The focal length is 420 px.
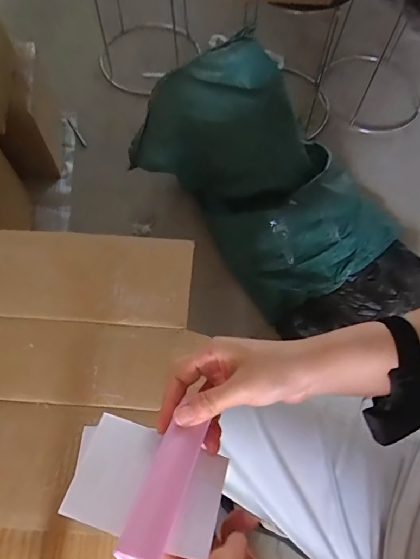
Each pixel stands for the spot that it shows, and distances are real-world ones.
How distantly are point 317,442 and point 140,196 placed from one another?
938 mm

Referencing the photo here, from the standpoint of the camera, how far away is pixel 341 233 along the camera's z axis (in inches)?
42.09

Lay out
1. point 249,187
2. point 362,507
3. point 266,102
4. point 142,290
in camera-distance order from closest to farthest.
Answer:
point 362,507 < point 142,290 < point 266,102 < point 249,187

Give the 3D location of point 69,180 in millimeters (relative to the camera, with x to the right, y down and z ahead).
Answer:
(-417, -295, 1256)

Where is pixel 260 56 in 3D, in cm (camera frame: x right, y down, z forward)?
(12.3, -54.1, 102.0)

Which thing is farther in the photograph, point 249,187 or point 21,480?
point 249,187

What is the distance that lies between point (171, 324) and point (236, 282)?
0.54 meters

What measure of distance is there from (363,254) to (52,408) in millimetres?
857

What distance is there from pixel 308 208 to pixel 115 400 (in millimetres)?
723

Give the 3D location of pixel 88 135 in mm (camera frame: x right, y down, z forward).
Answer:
(-371, -441, 1291)

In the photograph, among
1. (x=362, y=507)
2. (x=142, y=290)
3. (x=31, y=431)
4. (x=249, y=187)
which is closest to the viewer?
(x=362, y=507)

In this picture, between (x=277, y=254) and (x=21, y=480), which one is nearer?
(x=21, y=480)

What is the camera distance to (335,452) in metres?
0.46

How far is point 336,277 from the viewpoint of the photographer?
1089mm

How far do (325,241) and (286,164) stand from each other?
21.7 cm

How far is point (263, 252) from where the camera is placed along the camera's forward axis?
3.533 ft

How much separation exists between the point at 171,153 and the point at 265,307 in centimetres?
46.7

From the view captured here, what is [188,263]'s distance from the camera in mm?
576

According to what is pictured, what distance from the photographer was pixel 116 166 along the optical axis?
1249mm

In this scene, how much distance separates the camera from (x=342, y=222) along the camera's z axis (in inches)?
41.93

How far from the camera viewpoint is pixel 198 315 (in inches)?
40.33

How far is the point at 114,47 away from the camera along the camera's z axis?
57.08 inches
